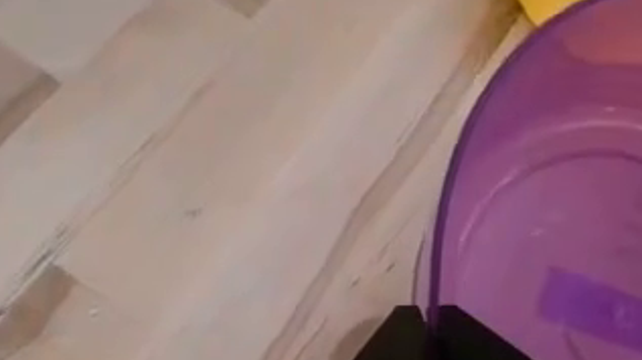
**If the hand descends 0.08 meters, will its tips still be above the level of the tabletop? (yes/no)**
yes

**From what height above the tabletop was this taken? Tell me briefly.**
It's 0.250 meters up.

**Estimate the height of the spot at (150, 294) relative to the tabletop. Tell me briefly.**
It's 0.000 meters up.

